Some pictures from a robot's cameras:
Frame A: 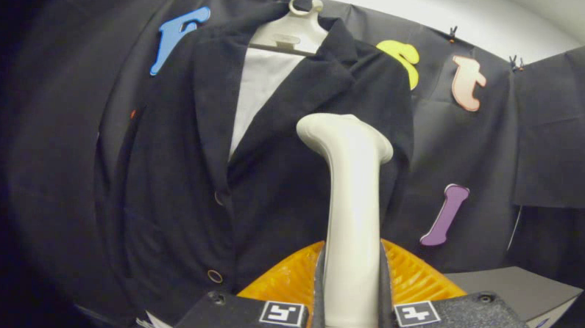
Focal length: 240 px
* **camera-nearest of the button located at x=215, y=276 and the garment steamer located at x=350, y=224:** garment steamer
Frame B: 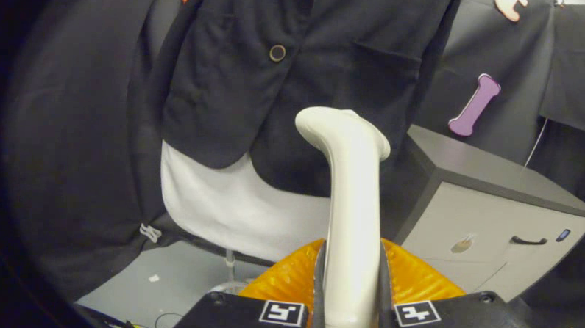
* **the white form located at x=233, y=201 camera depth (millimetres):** 388
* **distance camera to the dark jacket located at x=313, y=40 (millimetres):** 275
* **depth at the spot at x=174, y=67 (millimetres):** 342
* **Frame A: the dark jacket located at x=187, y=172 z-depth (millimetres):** 286
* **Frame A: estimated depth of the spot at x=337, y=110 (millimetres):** 291
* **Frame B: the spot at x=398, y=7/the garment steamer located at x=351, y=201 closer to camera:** garment steamer located at x=351, y=201
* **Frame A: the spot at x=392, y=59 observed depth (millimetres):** 330
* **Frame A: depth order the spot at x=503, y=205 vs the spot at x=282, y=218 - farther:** spot at x=503, y=205
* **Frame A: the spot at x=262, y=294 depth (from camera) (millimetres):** 85
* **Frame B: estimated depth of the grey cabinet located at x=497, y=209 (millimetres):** 243
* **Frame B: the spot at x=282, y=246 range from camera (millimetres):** 411
